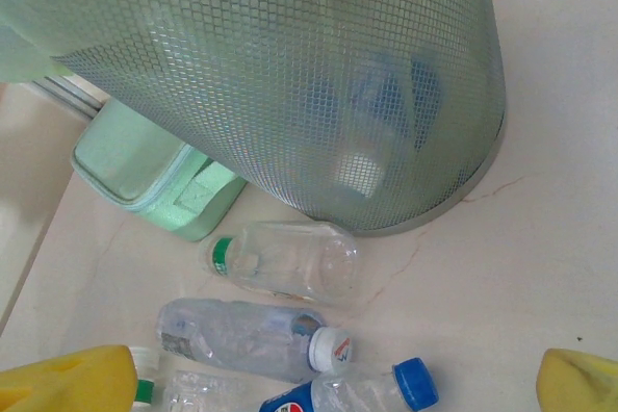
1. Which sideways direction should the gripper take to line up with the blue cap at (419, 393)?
Right
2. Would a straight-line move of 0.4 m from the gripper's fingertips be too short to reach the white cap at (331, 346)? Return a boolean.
False
